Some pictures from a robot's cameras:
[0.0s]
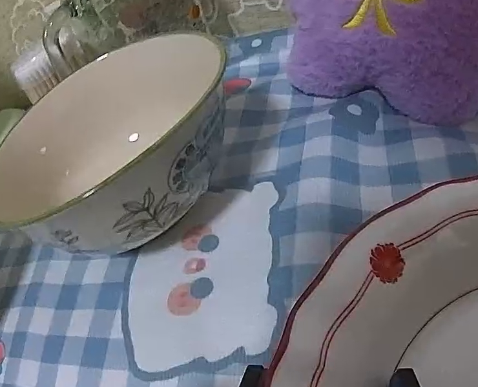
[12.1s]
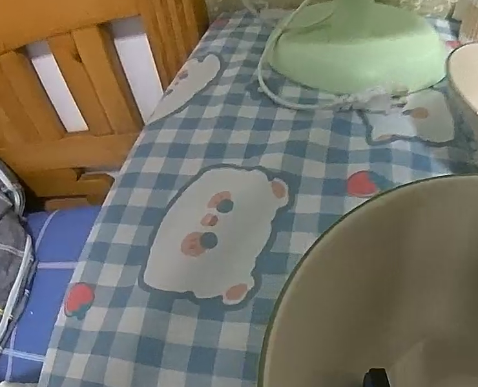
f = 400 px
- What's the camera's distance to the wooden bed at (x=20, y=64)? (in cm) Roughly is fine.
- roughly 54 centimeters
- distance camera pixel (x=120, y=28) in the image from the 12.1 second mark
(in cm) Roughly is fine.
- roughly 49 centimeters
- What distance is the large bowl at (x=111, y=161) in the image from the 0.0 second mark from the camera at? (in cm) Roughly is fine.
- roughly 21 centimeters
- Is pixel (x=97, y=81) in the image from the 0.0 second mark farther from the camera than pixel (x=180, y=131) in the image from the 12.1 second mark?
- nope
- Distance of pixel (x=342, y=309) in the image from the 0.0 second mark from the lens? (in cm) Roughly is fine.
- roughly 11 centimeters
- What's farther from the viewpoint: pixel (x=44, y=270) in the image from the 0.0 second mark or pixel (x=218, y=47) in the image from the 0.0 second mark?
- pixel (x=44, y=270) in the image from the 0.0 second mark
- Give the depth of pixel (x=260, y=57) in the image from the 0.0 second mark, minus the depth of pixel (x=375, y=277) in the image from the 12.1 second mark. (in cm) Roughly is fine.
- 18 centimeters
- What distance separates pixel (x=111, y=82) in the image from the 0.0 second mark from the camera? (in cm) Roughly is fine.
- roughly 21 centimeters
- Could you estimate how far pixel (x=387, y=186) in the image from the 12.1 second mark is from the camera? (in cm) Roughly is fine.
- roughly 24 centimeters
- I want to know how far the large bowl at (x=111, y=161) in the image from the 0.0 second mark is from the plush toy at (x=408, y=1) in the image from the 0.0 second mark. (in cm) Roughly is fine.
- roughly 17 centimeters
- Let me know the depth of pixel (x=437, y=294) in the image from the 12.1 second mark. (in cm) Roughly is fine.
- roughly 12 centimeters
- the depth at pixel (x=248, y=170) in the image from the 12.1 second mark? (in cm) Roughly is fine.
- roughly 26 centimeters
